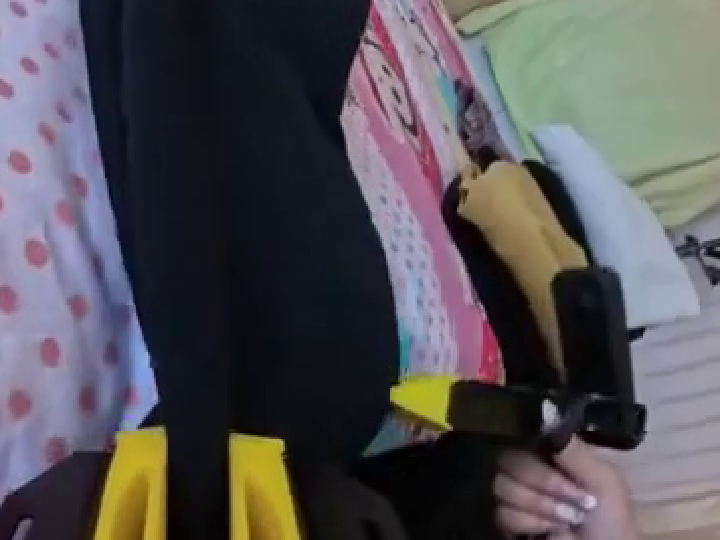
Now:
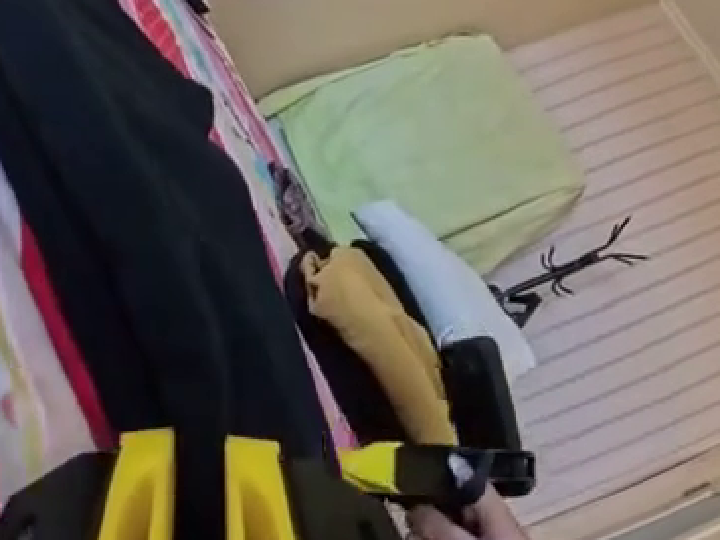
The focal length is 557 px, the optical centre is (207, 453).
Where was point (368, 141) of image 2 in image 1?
[572, 69]
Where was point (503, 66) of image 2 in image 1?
[715, 8]
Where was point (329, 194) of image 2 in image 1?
[525, 114]
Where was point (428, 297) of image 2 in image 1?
[596, 227]
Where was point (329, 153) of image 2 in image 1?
[531, 74]
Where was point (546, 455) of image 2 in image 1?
out of view
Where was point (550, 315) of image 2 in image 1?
out of view
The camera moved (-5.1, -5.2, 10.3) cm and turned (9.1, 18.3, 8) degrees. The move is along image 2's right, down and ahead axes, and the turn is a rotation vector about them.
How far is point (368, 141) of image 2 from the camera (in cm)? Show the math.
Match in image 1: (572, 69)
Lens distortion: too large to triangulate
Depth by eye ≈ 217.9 cm
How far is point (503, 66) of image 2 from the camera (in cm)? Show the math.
Match in image 1: (715, 8)
Lens distortion: too large to triangulate
Depth by eye ≈ 195.7 cm
